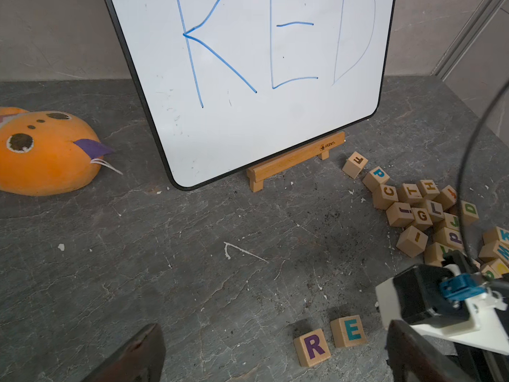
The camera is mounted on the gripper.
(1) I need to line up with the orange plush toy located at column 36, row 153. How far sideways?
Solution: Left by 267 mm
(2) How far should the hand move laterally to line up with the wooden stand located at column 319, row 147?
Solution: Right by 76 mm
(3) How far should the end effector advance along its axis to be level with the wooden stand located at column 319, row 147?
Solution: 337 mm
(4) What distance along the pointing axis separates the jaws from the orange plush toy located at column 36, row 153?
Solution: 201 mm
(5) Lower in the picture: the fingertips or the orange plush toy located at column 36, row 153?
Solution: The fingertips
